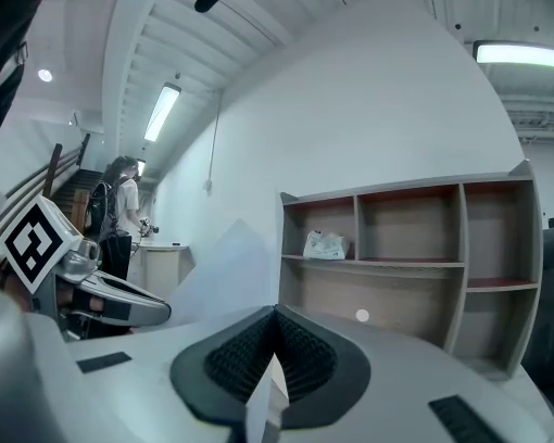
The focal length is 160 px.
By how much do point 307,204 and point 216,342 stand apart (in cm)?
62.6

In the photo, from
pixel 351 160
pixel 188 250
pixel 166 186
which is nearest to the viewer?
pixel 351 160

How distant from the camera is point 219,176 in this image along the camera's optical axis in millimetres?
1374

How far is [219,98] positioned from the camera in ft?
5.461

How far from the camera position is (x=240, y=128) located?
49.23 inches

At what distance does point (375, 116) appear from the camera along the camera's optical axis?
0.574 metres

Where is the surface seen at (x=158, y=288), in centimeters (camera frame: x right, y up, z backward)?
(-102.5, -57.2, -116.1)

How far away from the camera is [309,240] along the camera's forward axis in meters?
0.550

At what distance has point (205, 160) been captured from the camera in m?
1.636

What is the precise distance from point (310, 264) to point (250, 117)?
1178 mm

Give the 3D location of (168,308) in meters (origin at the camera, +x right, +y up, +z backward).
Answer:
(-0.125, -0.101, -0.154)

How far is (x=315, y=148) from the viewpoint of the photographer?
765 mm

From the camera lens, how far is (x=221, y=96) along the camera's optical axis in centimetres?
166.1

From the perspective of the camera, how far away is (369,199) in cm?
51.8

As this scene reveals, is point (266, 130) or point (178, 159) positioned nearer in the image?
point (266, 130)

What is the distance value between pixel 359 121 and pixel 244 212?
0.834m

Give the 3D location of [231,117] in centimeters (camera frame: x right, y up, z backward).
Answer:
(-42.5, 99.0, -138.4)

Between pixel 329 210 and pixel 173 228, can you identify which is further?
pixel 173 228

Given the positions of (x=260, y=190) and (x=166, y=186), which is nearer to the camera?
(x=260, y=190)

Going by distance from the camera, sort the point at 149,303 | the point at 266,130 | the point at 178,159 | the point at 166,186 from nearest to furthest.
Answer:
the point at 149,303, the point at 266,130, the point at 178,159, the point at 166,186

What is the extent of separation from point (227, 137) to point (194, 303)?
1.534 metres

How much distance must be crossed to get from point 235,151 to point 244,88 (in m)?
0.713

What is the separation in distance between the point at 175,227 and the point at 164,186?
148.1 centimetres
